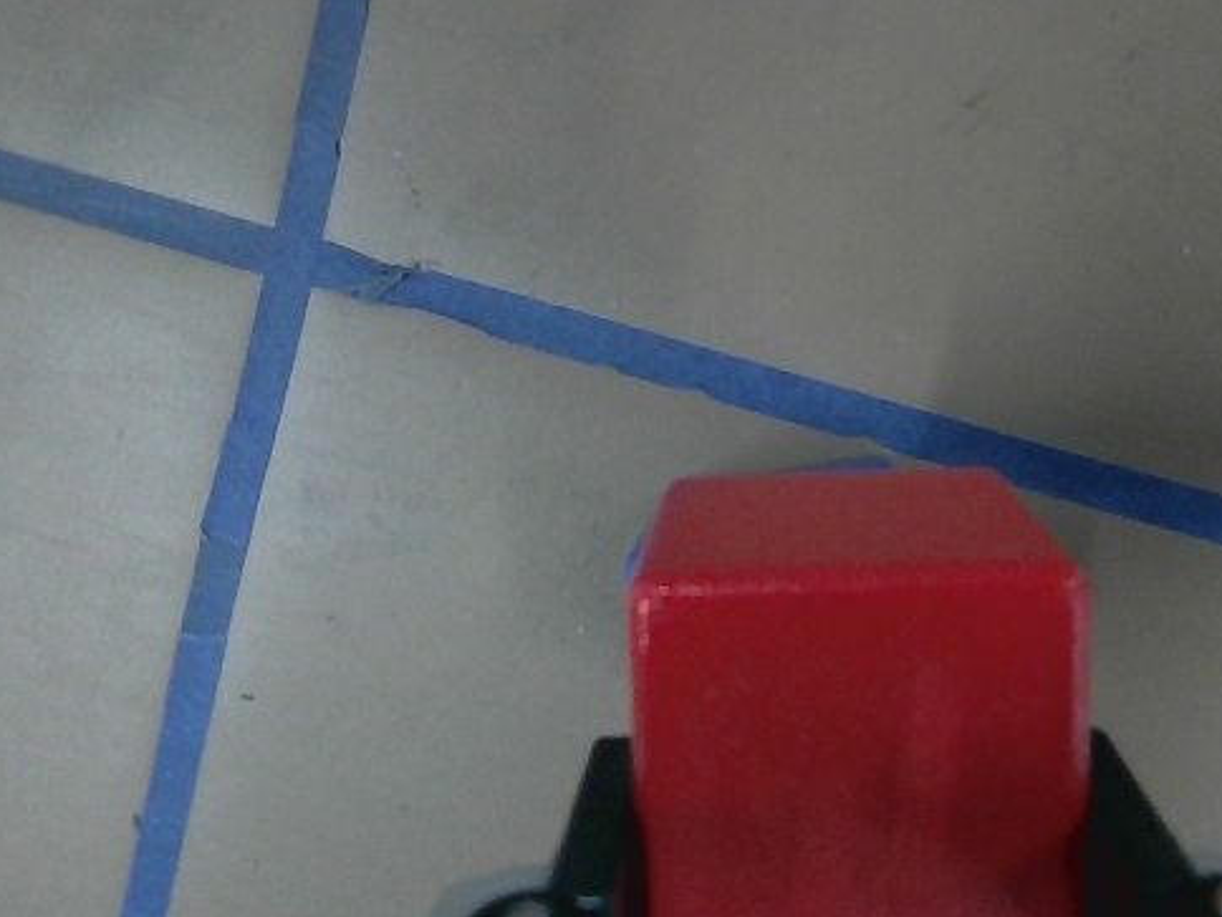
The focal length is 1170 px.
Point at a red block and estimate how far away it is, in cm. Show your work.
Location: (864, 746)
Endpoints: (634, 725), (1086, 725)
Size in pixels = 1086 - 634 = 452 px
Real size ≈ 5.0 cm
Distance = focal length × real size / size in pixels = 1170 × 5.0 / 452 = 12.9 cm
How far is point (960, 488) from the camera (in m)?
0.17
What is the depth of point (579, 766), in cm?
25.1
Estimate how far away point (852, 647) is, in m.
0.13
